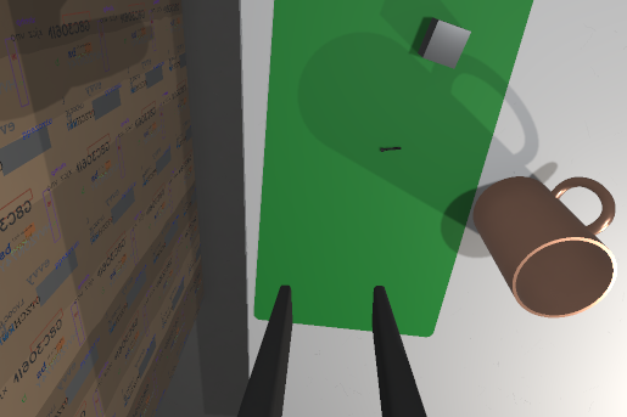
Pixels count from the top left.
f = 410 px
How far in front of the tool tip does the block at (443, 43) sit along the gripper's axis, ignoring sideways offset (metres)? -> Looks like 0.277 m.
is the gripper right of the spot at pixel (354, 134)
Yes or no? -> No
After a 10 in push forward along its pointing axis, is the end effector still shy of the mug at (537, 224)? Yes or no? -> No
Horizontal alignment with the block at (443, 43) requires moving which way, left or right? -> Right, judging by the image.
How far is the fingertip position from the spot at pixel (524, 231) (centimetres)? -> 29.9 cm, roughly.
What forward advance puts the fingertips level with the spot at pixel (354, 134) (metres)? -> Roughly 0.302 m.
